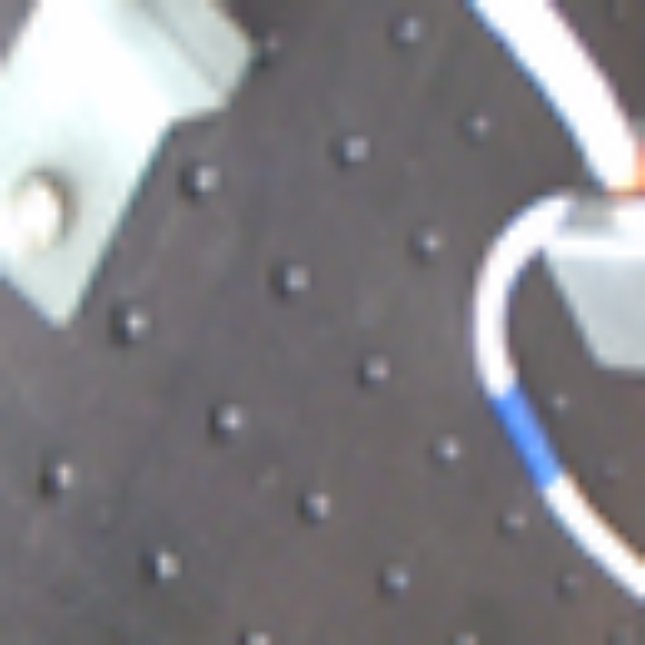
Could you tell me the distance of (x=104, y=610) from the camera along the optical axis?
0.19 m

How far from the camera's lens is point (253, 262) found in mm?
205

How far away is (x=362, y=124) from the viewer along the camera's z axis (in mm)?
217

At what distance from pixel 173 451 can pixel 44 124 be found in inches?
2.07

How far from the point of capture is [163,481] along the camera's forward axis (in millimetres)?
196

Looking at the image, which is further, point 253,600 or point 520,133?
point 520,133

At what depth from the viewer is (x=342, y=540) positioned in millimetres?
219

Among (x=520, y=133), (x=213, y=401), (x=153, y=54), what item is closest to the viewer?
(x=153, y=54)

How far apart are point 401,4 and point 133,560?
4.13 inches

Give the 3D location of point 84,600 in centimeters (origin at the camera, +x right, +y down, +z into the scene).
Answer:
(-4.4, 3.9, 18.8)

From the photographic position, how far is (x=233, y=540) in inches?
8.04

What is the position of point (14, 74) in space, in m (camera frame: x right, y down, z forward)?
(-0.054, -0.032, 0.174)

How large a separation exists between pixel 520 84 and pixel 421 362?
2.23 inches

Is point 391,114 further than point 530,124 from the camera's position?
No

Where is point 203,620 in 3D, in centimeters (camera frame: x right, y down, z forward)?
(-2.4, 4.4, 20.1)

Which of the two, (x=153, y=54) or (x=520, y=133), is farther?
(x=520, y=133)

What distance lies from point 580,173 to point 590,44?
2.6 centimetres

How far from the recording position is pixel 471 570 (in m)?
0.24

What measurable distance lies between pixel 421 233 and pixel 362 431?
36mm

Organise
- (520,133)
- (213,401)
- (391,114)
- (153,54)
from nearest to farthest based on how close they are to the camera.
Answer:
(153,54)
(213,401)
(391,114)
(520,133)

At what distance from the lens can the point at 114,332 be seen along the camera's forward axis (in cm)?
19.0

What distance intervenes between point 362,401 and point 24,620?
78 millimetres

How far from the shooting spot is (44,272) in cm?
18.0
